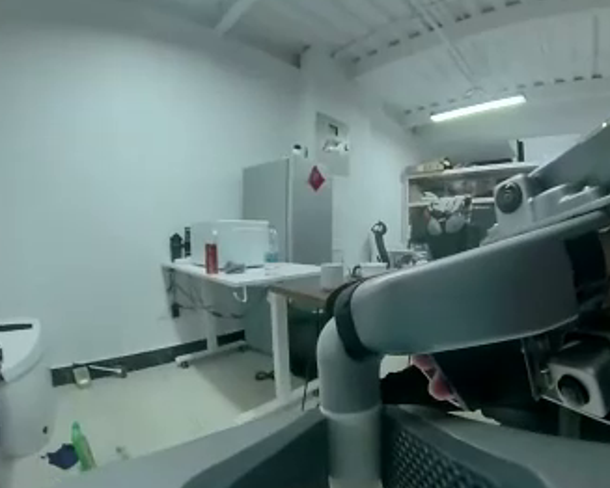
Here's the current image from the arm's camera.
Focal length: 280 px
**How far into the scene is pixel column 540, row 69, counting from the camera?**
About 2.32m.

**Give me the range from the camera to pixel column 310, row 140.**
Pixel column 310, row 140 sits about 2.68m away.

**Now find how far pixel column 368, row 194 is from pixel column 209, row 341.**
About 2.40m apart.

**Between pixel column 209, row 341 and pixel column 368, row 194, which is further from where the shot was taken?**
Pixel column 368, row 194 is deeper.

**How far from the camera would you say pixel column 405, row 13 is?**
That's 2.06m.

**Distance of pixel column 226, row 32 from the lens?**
The camera is 2.23m from pixel column 226, row 32.

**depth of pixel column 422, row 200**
Roughly 4.03m.

